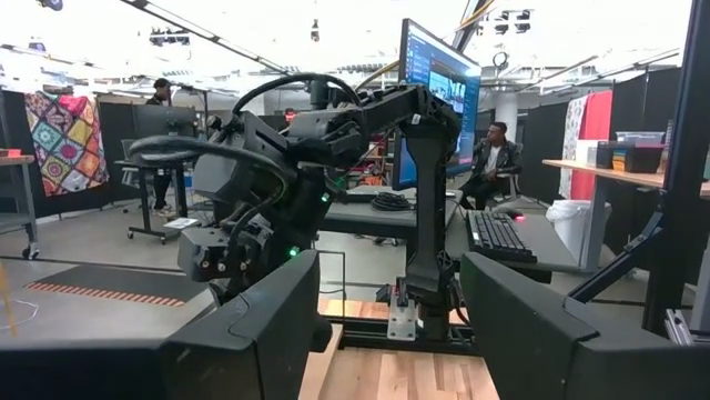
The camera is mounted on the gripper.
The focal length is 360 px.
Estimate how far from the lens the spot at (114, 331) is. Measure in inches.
88.6 inches
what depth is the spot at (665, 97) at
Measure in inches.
115.3 inches
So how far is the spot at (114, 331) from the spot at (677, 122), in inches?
110.6 inches
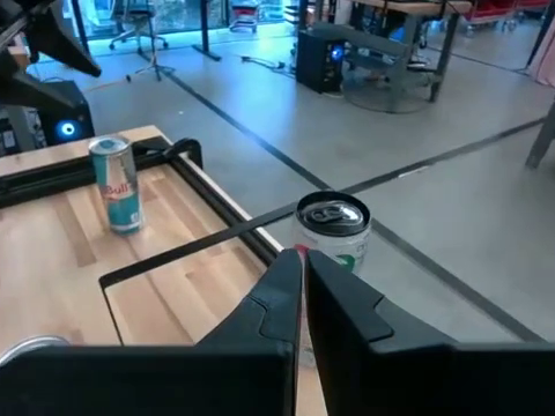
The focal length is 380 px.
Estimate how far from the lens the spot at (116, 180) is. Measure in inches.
19.5 inches
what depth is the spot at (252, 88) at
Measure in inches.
140.6 inches
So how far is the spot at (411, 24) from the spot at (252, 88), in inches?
57.9 inches
